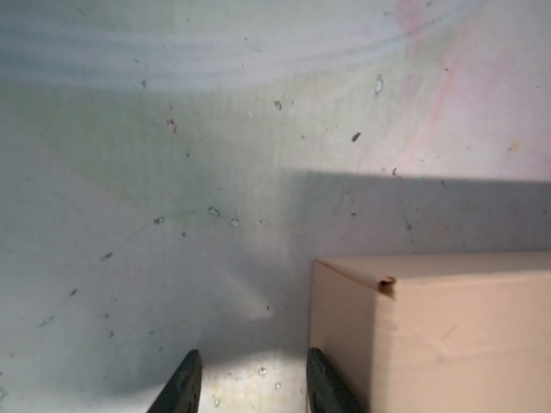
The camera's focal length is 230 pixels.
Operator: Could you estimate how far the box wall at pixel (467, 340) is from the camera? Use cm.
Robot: About 8.5 centimetres.
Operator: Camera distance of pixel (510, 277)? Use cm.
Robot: About 9.1 centimetres.
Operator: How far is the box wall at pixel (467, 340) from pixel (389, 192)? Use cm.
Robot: About 6.0 centimetres.
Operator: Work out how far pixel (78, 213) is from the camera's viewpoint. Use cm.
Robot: About 7.9 centimetres.
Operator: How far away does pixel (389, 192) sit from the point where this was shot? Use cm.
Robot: About 11.8 centimetres.
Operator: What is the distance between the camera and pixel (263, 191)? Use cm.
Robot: About 9.9 centimetres.
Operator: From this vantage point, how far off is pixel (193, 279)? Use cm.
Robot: About 9.1 centimetres.
